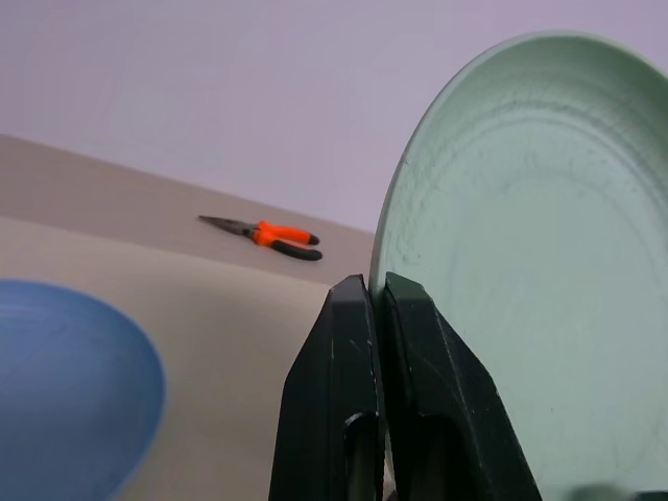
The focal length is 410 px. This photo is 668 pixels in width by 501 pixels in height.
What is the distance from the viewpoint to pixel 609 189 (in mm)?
166

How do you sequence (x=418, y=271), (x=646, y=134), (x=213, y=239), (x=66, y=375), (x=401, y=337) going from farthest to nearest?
(x=213, y=239), (x=66, y=375), (x=646, y=134), (x=418, y=271), (x=401, y=337)

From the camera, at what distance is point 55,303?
0.932 ft

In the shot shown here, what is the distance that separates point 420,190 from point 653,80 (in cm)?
11.4

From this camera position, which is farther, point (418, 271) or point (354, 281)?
point (418, 271)

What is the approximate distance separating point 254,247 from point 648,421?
1.418ft

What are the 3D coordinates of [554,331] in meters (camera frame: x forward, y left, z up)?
(0.142, -0.076, -0.028)

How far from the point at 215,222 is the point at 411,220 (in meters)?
0.448

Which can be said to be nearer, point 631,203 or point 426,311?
point 426,311

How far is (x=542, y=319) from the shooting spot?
0.458 ft

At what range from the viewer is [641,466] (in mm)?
152

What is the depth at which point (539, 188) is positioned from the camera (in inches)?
5.86

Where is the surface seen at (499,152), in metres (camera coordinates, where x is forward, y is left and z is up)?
(0.141, -0.056, 0.034)

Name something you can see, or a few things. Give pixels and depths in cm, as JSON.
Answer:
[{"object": "blue plate", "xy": [63, 386], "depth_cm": 24.6}]

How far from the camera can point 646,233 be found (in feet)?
0.568

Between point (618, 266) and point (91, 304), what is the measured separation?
12.48 inches

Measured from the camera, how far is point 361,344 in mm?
69

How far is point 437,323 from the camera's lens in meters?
0.075
